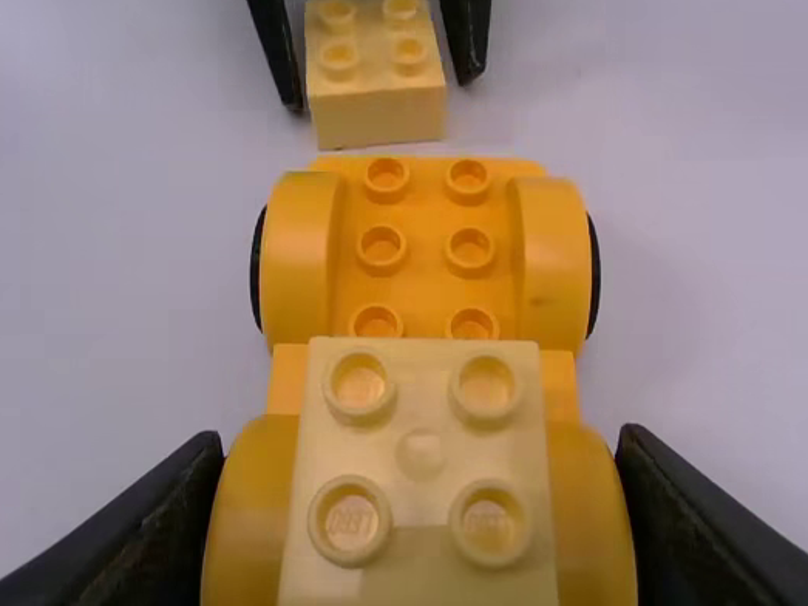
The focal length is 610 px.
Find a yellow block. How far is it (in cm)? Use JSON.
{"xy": [434, 246], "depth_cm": 11.1}
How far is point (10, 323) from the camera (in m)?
0.13
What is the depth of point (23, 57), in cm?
16.8
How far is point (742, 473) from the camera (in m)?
0.11
